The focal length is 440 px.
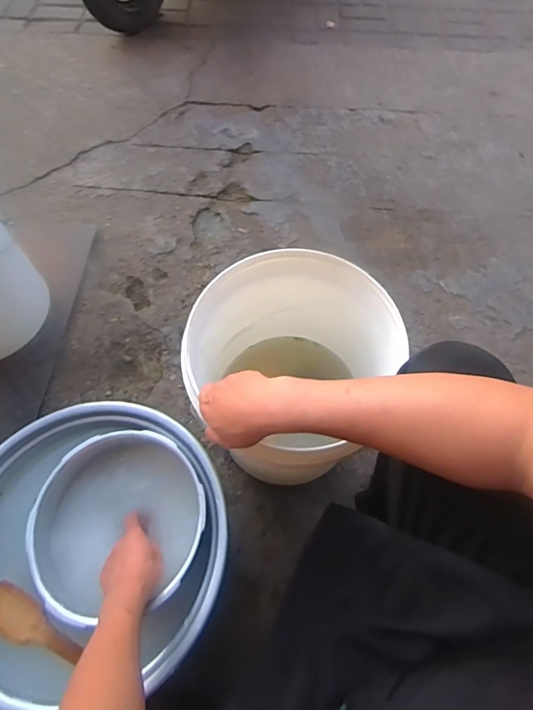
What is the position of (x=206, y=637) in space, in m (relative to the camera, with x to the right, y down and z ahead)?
(-0.090, 0.428, 0.726)

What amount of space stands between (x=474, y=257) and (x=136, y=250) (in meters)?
0.875

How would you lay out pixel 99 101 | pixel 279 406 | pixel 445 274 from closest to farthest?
pixel 279 406 → pixel 445 274 → pixel 99 101

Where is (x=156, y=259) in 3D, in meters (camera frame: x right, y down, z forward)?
(-0.277, -0.246, 1.099)

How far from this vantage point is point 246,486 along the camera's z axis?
2.866ft

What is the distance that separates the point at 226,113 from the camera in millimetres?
1302

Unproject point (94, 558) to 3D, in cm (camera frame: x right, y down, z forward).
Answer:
(-26.7, 31.4, 73.6)

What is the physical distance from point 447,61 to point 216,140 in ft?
3.016

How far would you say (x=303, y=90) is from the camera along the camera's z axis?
53.36 inches

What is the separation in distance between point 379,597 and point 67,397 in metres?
0.736

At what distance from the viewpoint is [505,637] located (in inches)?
16.83

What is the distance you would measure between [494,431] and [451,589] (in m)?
0.188

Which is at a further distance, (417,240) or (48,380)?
(417,240)

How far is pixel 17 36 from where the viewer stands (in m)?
1.427

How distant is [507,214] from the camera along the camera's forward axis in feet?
3.825

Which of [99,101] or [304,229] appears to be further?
[99,101]

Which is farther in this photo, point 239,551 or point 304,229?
point 304,229

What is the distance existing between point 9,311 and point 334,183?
86.9cm

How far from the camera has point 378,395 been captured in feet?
1.367

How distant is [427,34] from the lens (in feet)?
5.017

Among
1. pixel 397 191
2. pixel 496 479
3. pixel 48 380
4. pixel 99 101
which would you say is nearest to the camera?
pixel 496 479

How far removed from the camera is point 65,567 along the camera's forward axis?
0.712m

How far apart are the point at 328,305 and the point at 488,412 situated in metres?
0.399
